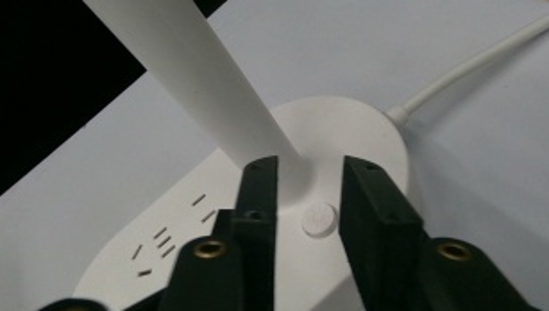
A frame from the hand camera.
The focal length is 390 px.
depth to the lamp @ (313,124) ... 18.3 centimeters.
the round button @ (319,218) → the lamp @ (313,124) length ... 5.1 centimeters.
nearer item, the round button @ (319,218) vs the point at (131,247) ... The round button @ (319,218).
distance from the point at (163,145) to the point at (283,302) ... 17.5 centimeters.
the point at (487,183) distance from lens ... 16.3 centimeters.
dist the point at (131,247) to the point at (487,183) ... 16.5 centimeters.
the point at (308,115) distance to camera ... 18.8 centimeters.
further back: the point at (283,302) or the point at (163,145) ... The point at (163,145).
